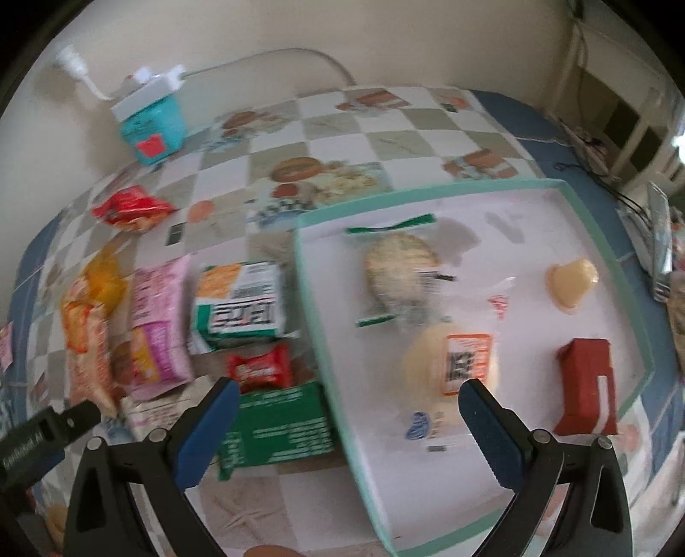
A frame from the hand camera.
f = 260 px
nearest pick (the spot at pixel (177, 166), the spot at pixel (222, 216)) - the spot at pixel (222, 216)
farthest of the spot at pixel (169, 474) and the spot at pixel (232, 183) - the spot at pixel (232, 183)
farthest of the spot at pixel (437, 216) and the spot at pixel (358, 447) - the spot at pixel (437, 216)
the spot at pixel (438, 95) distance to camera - 29.5 cm
